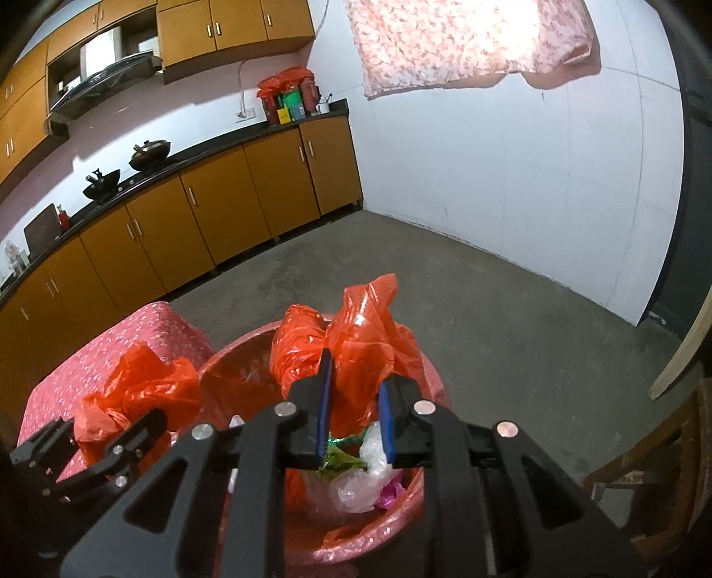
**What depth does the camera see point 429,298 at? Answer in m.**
1.087

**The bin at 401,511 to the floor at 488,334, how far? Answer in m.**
0.852

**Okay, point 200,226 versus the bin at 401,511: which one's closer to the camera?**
bin at 401,511

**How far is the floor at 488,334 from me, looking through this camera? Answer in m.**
0.869

